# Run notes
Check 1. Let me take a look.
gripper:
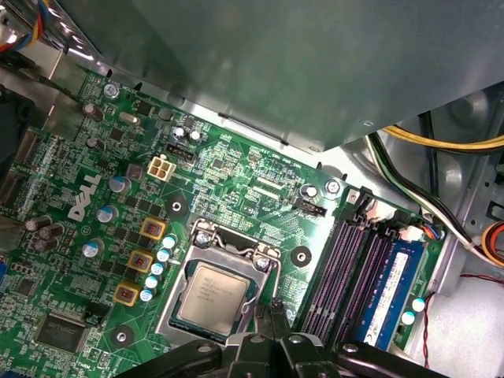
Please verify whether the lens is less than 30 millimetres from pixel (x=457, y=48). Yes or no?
No.

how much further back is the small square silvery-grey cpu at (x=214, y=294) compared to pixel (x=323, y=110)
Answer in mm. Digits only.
49

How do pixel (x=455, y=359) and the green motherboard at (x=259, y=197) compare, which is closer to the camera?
green motherboard at (x=259, y=197)

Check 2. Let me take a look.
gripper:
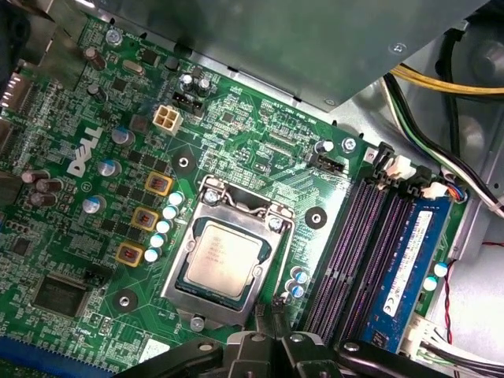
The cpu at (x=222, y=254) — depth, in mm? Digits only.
155

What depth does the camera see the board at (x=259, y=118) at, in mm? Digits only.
165

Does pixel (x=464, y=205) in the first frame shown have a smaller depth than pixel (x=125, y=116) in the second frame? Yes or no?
No.

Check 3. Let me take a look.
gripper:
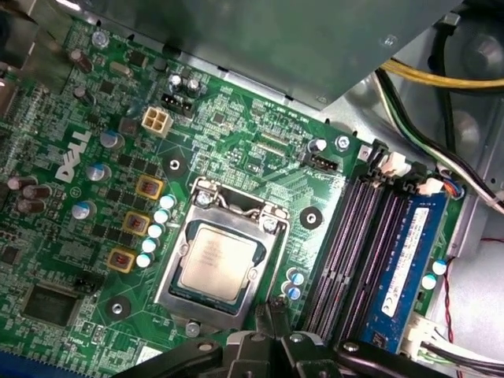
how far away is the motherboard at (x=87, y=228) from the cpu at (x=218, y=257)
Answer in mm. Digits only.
65

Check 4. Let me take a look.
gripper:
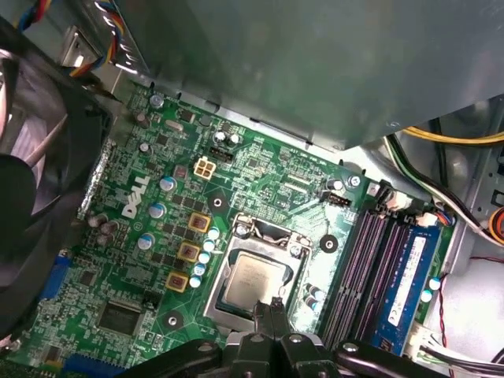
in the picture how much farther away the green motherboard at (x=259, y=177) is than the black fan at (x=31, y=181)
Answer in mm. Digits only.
100

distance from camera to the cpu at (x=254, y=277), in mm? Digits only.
187

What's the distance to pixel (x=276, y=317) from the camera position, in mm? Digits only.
134

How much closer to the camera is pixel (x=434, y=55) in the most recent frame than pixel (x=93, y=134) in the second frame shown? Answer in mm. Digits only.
69

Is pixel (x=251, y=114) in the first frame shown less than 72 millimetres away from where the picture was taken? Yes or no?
No.

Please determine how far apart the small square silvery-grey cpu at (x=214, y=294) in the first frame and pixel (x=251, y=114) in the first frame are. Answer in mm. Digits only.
97

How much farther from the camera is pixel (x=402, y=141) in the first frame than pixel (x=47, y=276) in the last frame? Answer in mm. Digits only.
69

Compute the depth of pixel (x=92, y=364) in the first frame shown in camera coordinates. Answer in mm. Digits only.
163

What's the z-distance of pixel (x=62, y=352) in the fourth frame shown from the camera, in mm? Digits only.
176

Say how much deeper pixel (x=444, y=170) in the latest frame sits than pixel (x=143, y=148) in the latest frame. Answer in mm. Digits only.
39

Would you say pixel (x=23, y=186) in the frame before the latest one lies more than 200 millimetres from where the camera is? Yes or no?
No.

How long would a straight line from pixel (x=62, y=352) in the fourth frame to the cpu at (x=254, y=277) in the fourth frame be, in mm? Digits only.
117

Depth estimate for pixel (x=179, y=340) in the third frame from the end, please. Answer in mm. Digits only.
158

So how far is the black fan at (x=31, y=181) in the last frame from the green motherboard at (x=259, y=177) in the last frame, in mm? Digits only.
124

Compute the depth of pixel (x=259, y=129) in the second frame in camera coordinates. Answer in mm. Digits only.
164

